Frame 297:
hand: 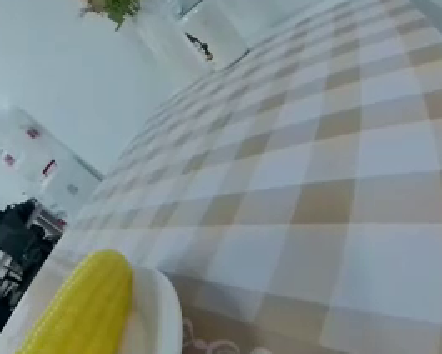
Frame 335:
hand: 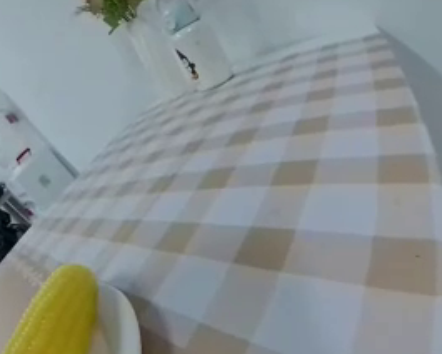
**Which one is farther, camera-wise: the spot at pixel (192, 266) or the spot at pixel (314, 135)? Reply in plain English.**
Checking the spot at pixel (192, 266) against the spot at pixel (314, 135), the farther from the camera turns out to be the spot at pixel (314, 135).

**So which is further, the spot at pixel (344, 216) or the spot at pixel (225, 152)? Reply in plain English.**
Of the spot at pixel (344, 216) and the spot at pixel (225, 152), the more remote from the camera is the spot at pixel (225, 152).

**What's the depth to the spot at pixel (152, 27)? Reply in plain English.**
In this image, the depth of the spot at pixel (152, 27) is roughly 551 millimetres.

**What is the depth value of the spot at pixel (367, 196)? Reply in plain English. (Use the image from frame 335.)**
Looking through the camera, the spot at pixel (367, 196) is about 150 millimetres away.

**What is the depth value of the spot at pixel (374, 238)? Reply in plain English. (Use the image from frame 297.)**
The spot at pixel (374, 238) is at a depth of 104 millimetres.

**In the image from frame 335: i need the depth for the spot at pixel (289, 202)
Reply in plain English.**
The distance between the lens and the spot at pixel (289, 202) is 172 millimetres.

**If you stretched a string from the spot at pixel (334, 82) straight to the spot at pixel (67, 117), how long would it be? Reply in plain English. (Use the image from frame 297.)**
The vector from the spot at pixel (334, 82) to the spot at pixel (67, 117) has a length of 1319 millimetres.

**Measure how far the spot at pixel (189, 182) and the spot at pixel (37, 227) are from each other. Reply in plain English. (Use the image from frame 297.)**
The estimated distance from the spot at pixel (37, 227) to the spot at pixel (189, 182) is 3430 millimetres.

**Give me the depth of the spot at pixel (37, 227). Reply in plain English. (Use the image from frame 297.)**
The estimated depth of the spot at pixel (37, 227) from the camera is 2672 millimetres.

